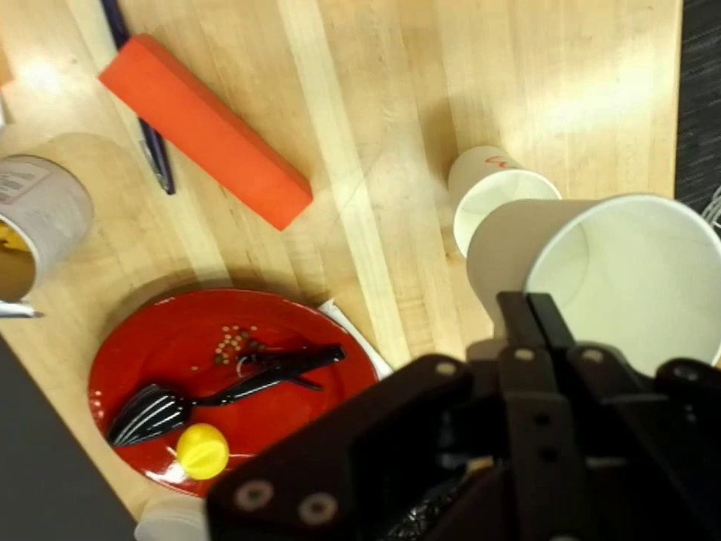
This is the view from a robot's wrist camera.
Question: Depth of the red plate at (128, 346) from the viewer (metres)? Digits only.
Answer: 0.464

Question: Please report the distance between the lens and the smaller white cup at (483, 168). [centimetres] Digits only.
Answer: 37.9

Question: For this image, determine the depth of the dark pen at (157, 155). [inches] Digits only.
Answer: 15.8

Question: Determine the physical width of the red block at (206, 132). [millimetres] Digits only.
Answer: 43

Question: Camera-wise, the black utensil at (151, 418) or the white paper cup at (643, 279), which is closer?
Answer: white paper cup

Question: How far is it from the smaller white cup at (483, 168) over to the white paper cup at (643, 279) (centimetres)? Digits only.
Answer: 17.8

